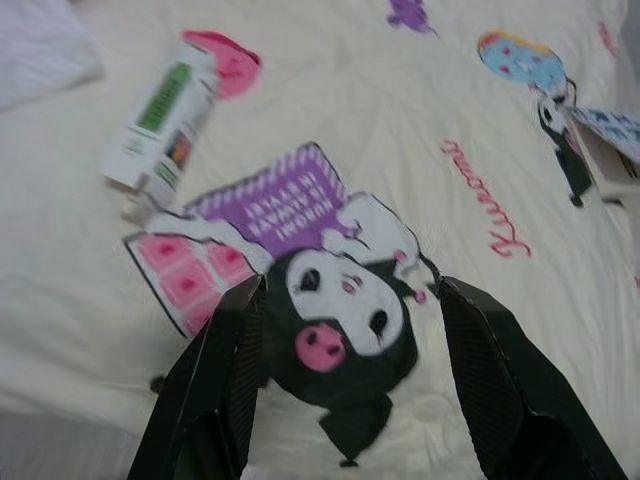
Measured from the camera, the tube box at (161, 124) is 0.280m away.
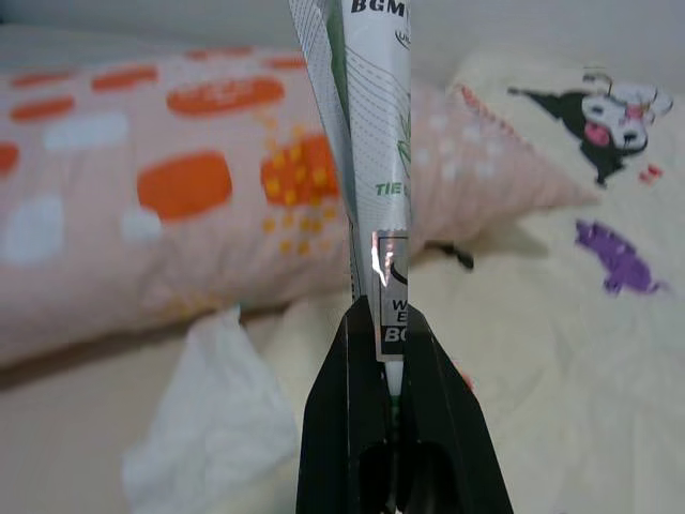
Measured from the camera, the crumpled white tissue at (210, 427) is 0.248m away.
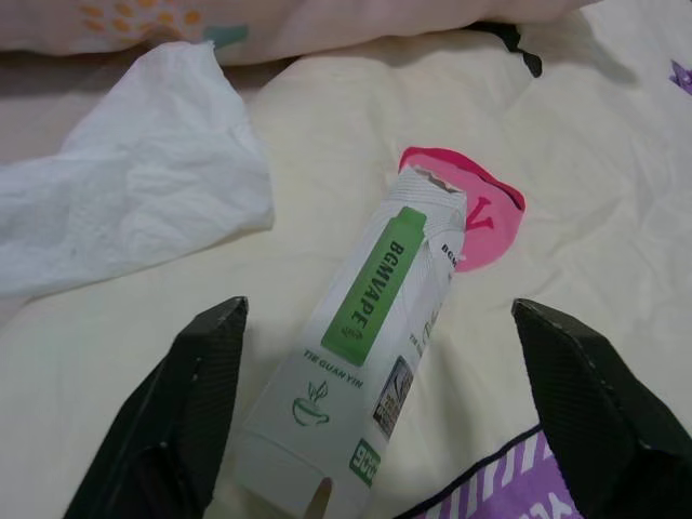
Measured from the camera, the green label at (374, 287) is 0.156m away.
